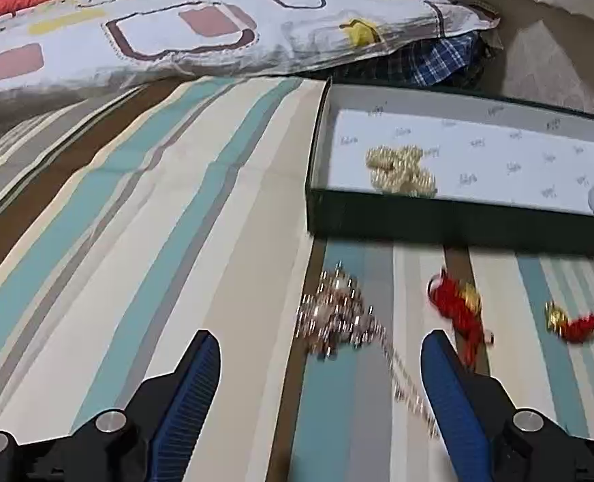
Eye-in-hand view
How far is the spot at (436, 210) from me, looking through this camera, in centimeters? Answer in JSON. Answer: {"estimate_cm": 23.8}
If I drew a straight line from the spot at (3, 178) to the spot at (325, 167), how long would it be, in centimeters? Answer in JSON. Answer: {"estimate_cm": 31.1}
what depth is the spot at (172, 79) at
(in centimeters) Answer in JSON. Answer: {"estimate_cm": 57.7}
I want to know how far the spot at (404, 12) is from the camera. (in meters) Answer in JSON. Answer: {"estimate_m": 0.804}
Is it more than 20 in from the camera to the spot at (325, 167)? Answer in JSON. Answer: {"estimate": false}
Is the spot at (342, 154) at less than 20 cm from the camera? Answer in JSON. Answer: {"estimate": false}
